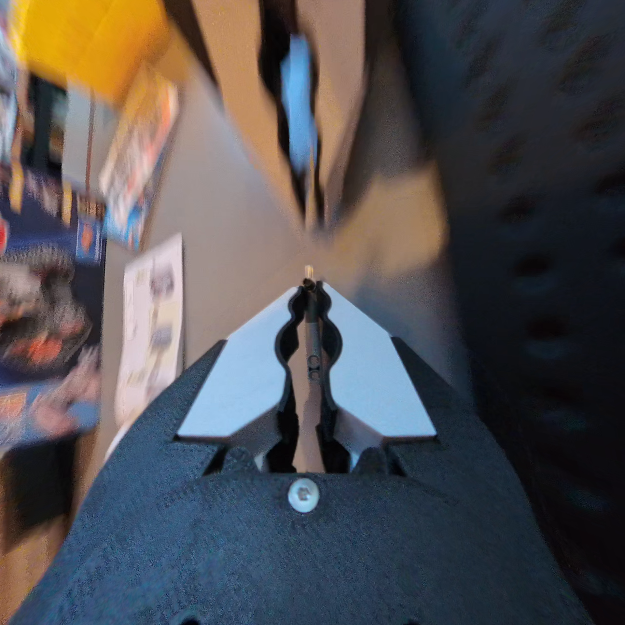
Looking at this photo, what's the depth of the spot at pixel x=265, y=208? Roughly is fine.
I'd say 19 cm.
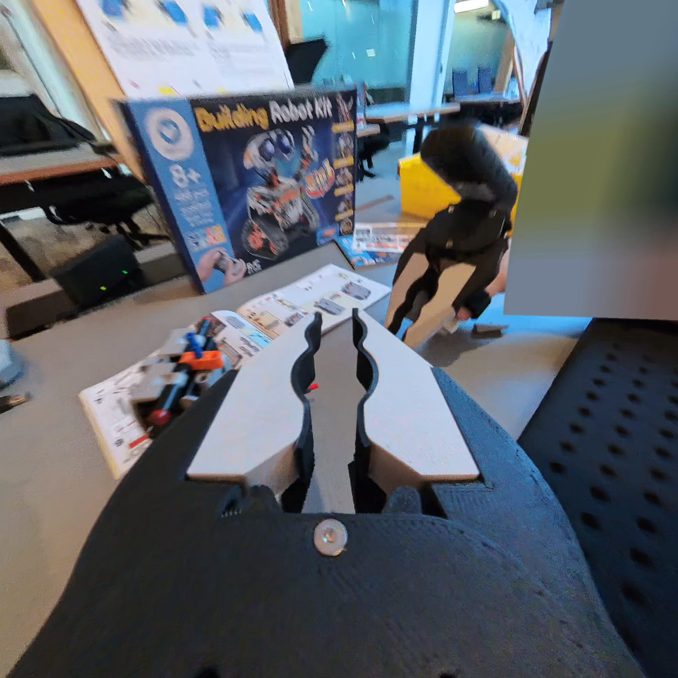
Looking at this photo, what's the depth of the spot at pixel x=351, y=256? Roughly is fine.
I'd say 49 cm.
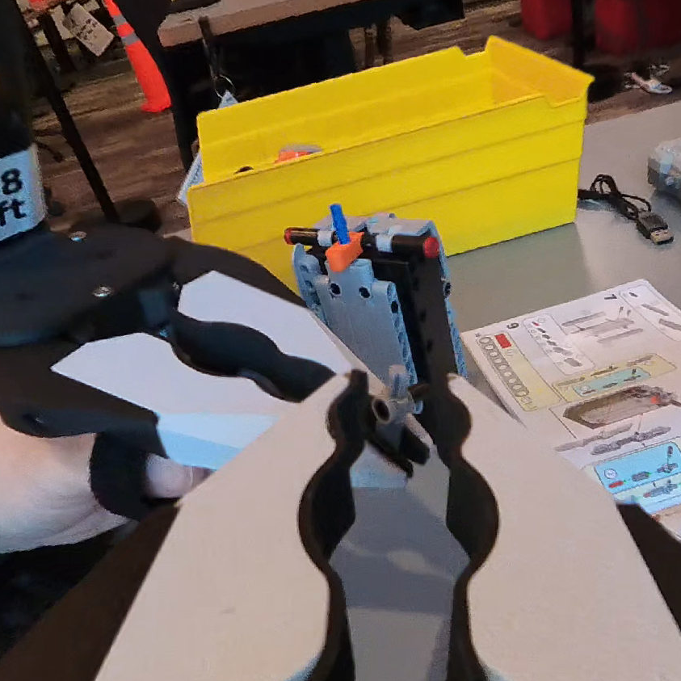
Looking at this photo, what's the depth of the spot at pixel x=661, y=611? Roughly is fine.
I'd say 7 cm.
